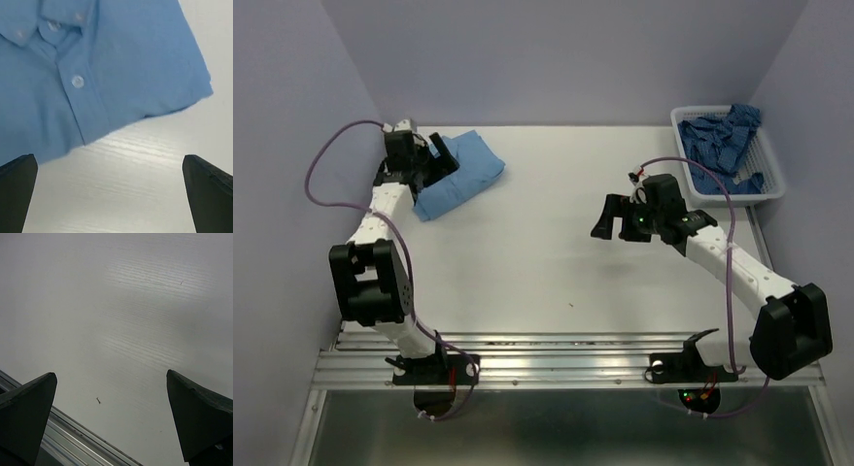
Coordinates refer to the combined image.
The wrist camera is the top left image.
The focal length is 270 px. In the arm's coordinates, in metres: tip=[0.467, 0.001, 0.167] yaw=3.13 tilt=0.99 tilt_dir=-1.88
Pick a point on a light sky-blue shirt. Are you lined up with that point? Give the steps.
Light sky-blue shirt: at (27, 63)
Where the gripper would land, going straight down: (57, 149)
Error right in the picture ≈ -0.032 m
Error up in the picture ≈ 0.087 m
Picture right, in the arm's axes = (cos(yaw), sin(yaw)) = (cos(3.13), sin(3.13)) = (-1.000, 0.012)
Picture up, in the arm's axes = (-sin(yaw), cos(yaw)) = (-0.012, -1.000)
Move = error right × picture right + error up × picture up = -0.032 × (-1.000, 0.012) + 0.087 × (-0.012, -1.000) = (0.031, -0.087) m
New position = tip + move = (0.467, 0.001) + (0.031, -0.087) = (0.498, -0.086) m
Distance to move = √(0.031² + (-0.087)²) = 0.092 m
Lined up (within 0.02 m)? 0.092 ≥ 0.02, so no
